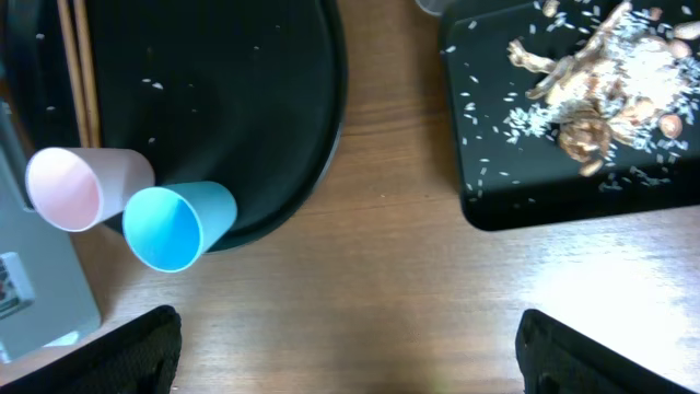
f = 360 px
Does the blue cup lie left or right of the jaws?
left
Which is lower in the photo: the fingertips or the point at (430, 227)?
the fingertips
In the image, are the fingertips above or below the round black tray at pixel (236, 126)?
below
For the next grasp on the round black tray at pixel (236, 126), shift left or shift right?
left
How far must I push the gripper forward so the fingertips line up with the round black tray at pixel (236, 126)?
11.1 inches
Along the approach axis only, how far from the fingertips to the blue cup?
9.7 inches
